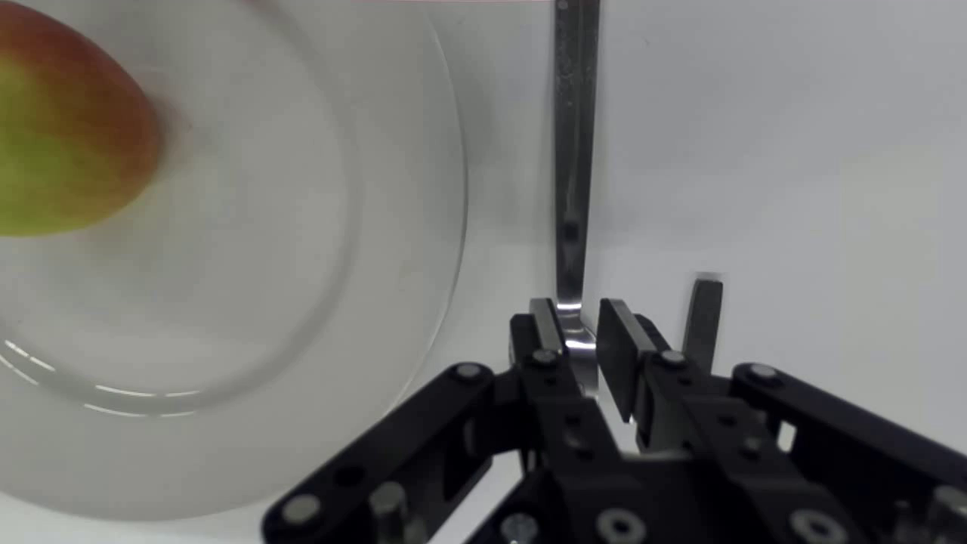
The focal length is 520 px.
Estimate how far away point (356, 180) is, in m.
0.19
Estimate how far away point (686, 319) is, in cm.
19.9
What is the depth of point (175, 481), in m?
0.20
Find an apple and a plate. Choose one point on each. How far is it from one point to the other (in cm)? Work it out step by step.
Apple: pixel (78, 119), depth ≈ 14.4 cm
Plate: pixel (220, 322), depth ≈ 20.2 cm
Gap in the image plane ≈ 6.3 cm
Depth gap = 20.2 − 14.4 = 5.8 cm
Total distance = √(gap in the image plane² + depth gap²) = √(6.3² + 5.8²) = 8.6 cm
